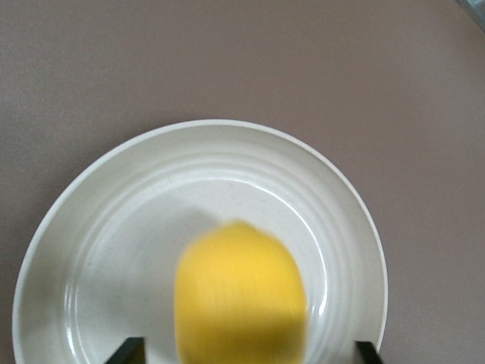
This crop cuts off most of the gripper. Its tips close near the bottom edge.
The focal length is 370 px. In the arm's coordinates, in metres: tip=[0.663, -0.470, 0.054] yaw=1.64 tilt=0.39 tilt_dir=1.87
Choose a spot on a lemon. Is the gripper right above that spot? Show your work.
Lemon: pixel (239, 301)
Where the gripper would land: (250, 360)
Error right in the picture ≈ -0.007 m
Error up in the picture ≈ 0.029 m
Picture right, in the arm's axes = (cos(yaw), sin(yaw)) = (cos(1.64), sin(1.64)) = (-0.069, 0.998)
Picture up, in the arm's axes = (-sin(yaw), cos(yaw)) = (-0.998, -0.069)
Move = error right · picture right + error up · picture up = -0.007 · (-0.069, 0.998) + 0.029 · (-0.998, -0.069) = (-0.028, -0.009) m
New position = tip + move = (0.663, -0.470) + (-0.028, -0.009) = (0.635, -0.479) m
Length of the move = √((-0.028)² + (-0.009)²) = 0.029 m
Lined up (within 0.02 m)? 0.029 ≥ 0.02, so no
